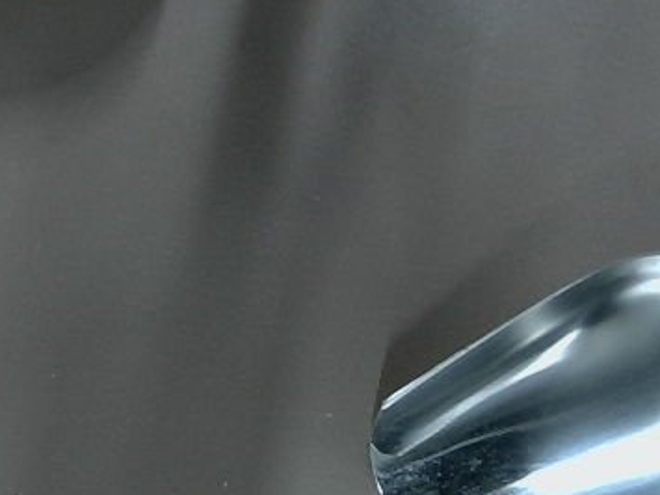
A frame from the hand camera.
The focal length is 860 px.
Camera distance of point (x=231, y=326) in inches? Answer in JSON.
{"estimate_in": 12}

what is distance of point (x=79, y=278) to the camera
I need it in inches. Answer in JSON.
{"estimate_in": 12}

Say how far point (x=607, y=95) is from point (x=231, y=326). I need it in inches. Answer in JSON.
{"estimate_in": 6}

